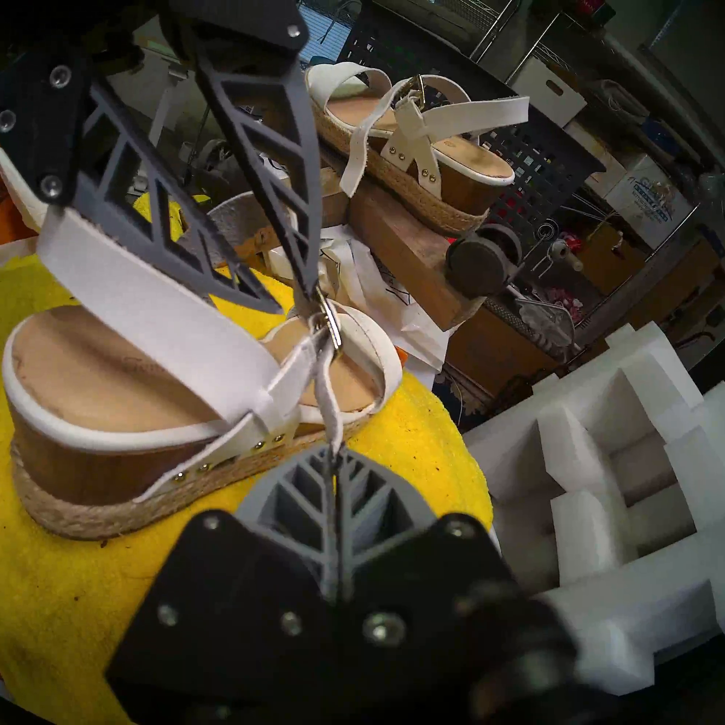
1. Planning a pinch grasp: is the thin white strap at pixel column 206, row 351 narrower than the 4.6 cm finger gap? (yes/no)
yes
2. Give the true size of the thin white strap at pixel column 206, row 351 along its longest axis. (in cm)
7.6
